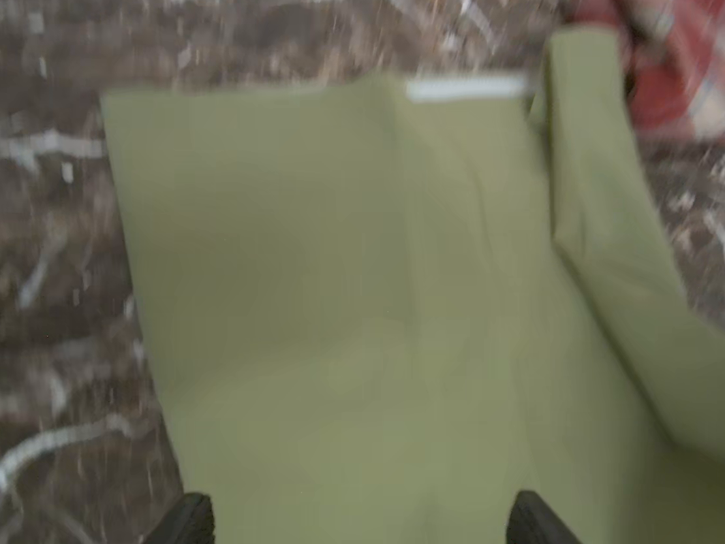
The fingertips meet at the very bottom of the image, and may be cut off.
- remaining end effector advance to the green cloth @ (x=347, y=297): 7 in.
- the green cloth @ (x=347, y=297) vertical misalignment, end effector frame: Down 2 in.
